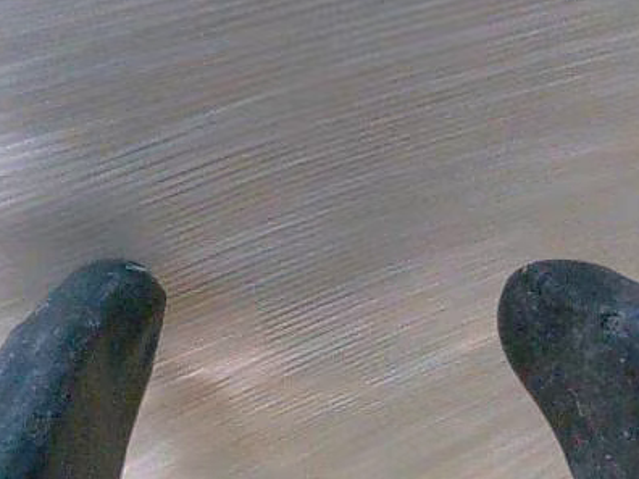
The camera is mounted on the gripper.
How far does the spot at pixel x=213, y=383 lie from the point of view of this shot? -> Around 119 mm.
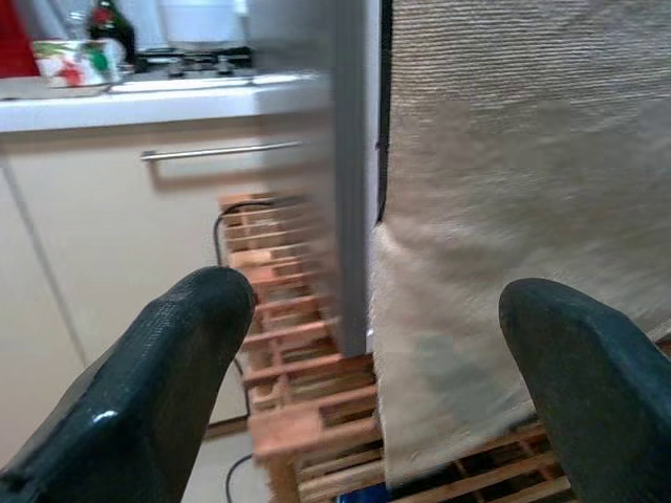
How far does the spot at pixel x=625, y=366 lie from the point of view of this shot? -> Around 65 mm.
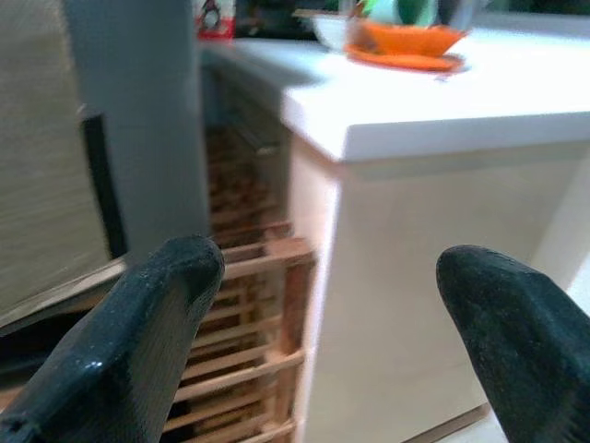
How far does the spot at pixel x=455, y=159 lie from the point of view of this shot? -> Around 378 mm.
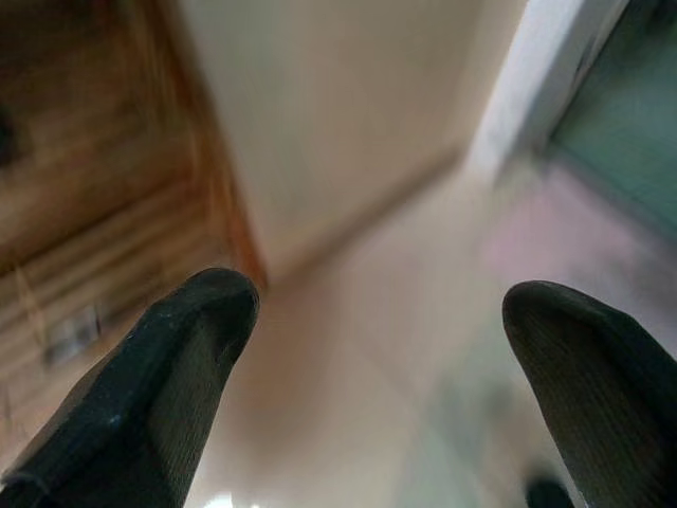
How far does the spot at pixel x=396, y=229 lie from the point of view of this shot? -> Around 884 mm.
